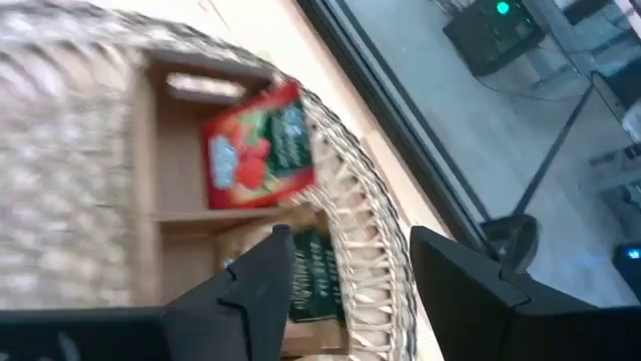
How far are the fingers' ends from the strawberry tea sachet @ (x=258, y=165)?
about 9.6 centimeters
